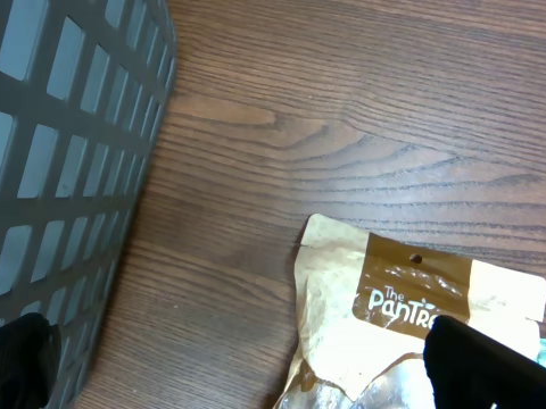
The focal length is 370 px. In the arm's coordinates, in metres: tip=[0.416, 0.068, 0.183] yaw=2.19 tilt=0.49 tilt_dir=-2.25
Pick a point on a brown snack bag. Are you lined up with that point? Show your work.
Brown snack bag: pixel (379, 284)
Going straight down, the gripper lands at: (263, 254)
Offset right in the image ≈ 0.078 m
Offset up in the image ≈ -0.015 m
Image right, in the arm's axes = (cos(yaw), sin(yaw)) = (cos(2.19), sin(2.19)) = (-0.580, 0.814)
Image up, in the arm's axes = (-sin(yaw), cos(yaw)) = (-0.814, -0.580)
Move = offset right × image right + offset up × image up = 0.078 × (-0.580, 0.814) + (-0.015) × (-0.814, -0.580) = (-0.033, 0.072) m
Goal = tip + move = (0.416, 0.068) + (-0.033, 0.072) = (0.383, 0.140) m
Length of the move = √((-0.033)² + 0.072²) = 0.079 m
Lined up (within 0.02 m)? 0.079 ≥ 0.02, so no
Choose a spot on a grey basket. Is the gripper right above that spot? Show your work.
Grey basket: pixel (19, 86)
Going straight down, the gripper lands at: (263, 254)
Offset right in the image ≈ -0.066 m
Offset up in the image ≈ 0.070 m
Image right, in the arm's axes = (cos(yaw), sin(yaw)) = (cos(2.19), sin(2.19)) = (-0.580, 0.814)
Image up, in the arm's axes = (-sin(yaw), cos(yaw)) = (-0.814, -0.580)
Move = offset right × image right + offset up × image up = -0.066 × (-0.580, 0.814) + 0.070 × (-0.814, -0.580) = (-0.019, -0.094) m
Goal = tip + move = (0.416, 0.068) + (-0.019, -0.094) = (0.397, -0.026) m
Length of the move = √((-0.019)² + (-0.094)²) = 0.096 m
Lined up (within 0.02 m)? 0.096 ≥ 0.02, so no
